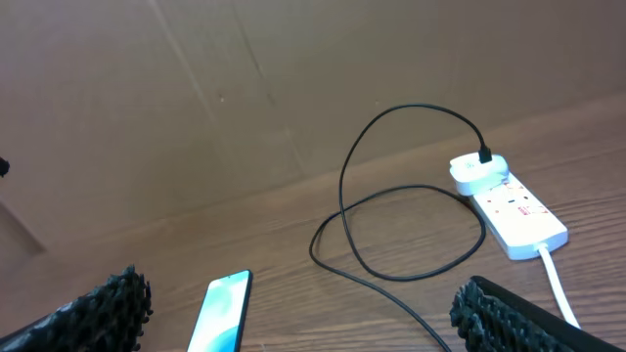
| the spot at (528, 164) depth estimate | 47.5cm |
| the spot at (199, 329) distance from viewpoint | 43.3cm |
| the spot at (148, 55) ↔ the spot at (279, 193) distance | 37.8cm |
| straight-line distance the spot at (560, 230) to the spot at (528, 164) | 16.9cm |
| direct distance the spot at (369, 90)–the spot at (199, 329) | 48.9cm |
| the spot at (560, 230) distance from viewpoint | 33.7cm |
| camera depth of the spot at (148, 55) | 61.5cm |
